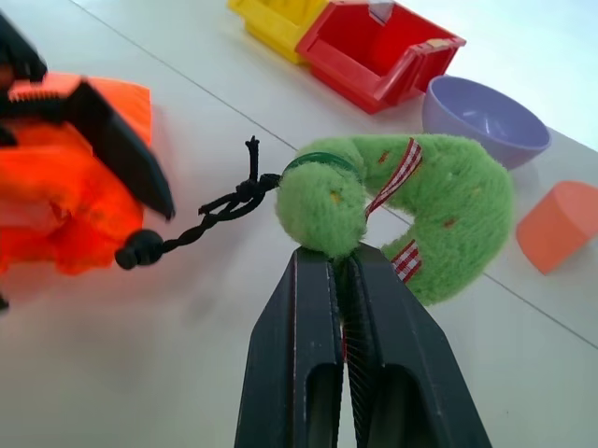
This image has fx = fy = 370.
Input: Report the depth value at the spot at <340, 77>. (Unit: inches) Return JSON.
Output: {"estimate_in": 16.6}
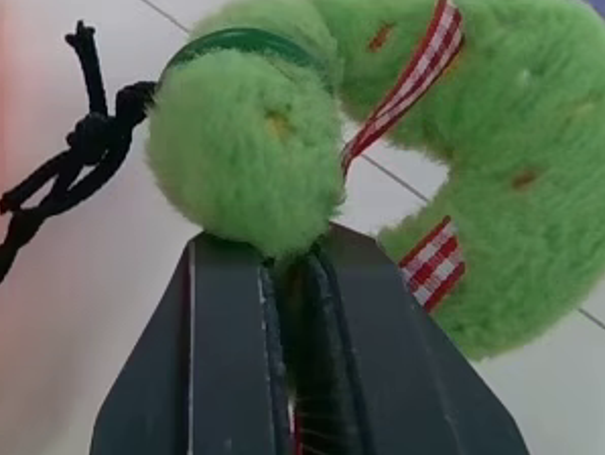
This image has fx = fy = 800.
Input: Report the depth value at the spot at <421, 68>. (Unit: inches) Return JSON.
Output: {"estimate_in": 4.4}
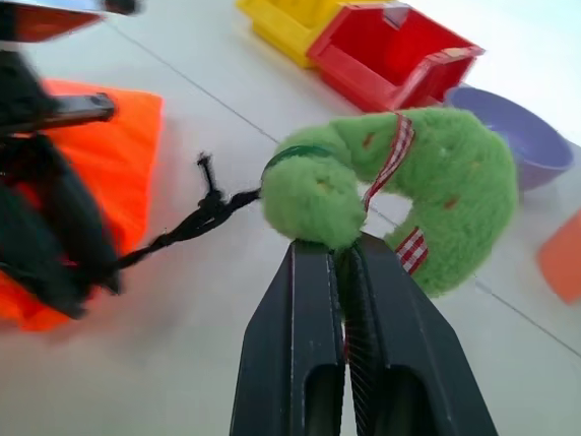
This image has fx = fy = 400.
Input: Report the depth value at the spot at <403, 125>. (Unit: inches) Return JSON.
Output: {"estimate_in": 4.4}
